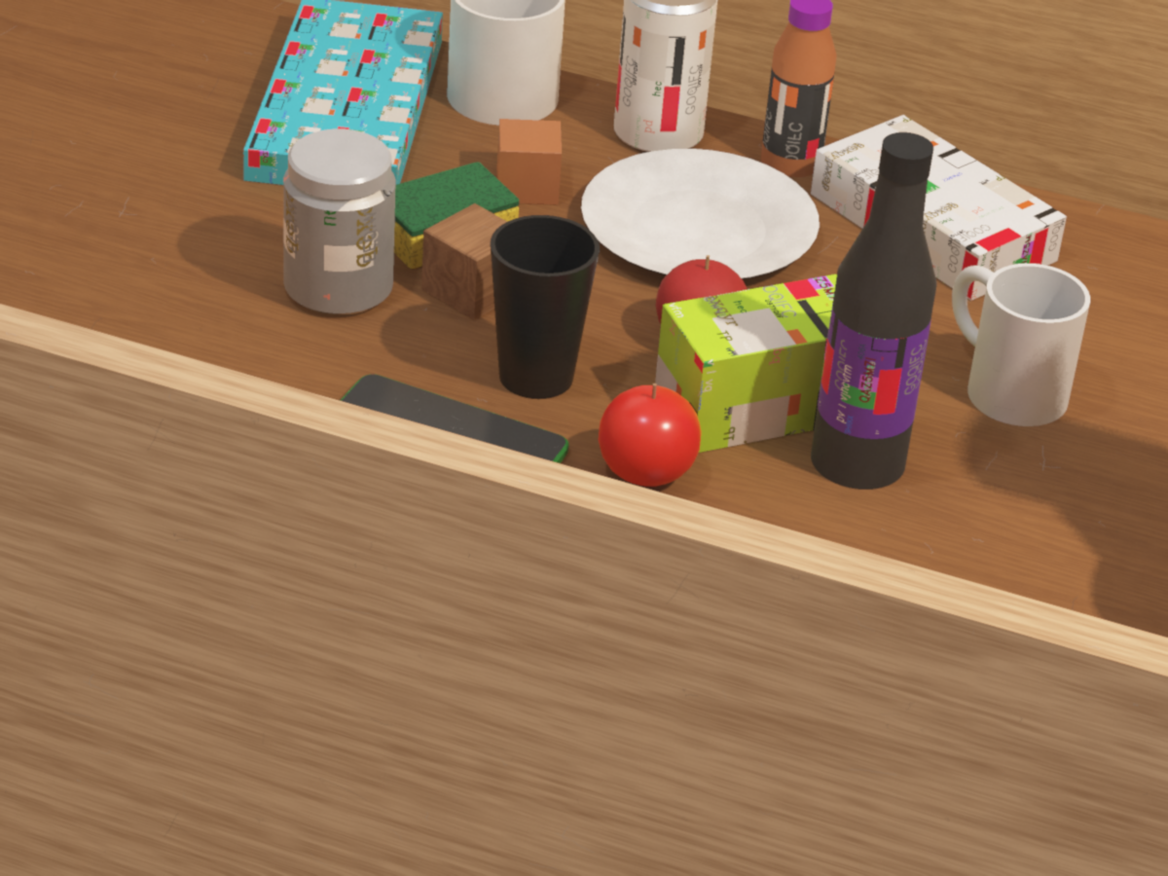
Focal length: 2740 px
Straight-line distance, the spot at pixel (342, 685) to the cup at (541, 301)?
about 63 centimeters
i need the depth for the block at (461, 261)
about 179 centimeters
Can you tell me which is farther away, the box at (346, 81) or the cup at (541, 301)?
the box
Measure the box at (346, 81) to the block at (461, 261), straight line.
about 26 centimeters
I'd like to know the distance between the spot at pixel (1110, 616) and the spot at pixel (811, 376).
about 24 centimeters
